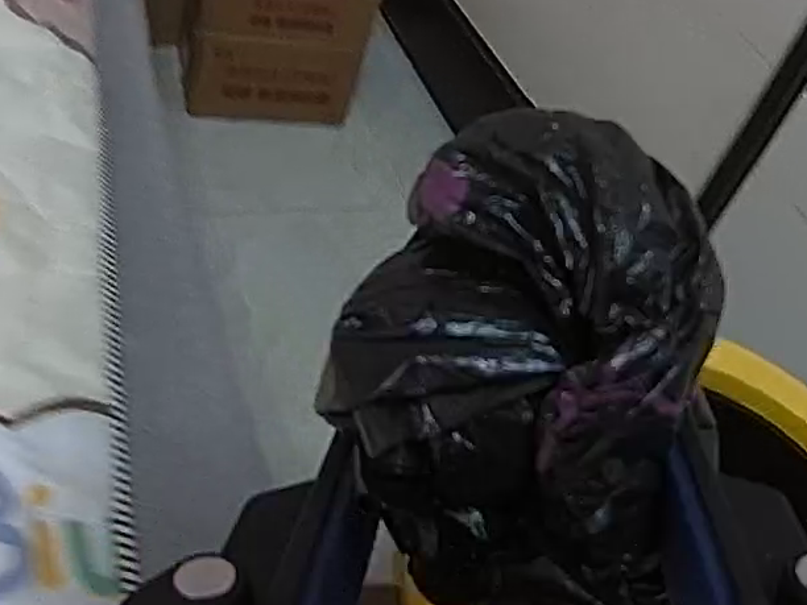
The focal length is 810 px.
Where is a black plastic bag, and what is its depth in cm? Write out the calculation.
Pixel: (513, 372)
Edge pixels: (335, 325), (697, 397)
Size in pixels = √((697 − 335)² + (397 − 325)²) = 369 px
True size ≈ 4.5 cm
Depth = focal length × true size ÷ size in pixels = 810 × 4.5 ÷ 369 = 9.9 cm
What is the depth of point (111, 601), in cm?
19.7
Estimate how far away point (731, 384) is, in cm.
41.7
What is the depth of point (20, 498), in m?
0.198
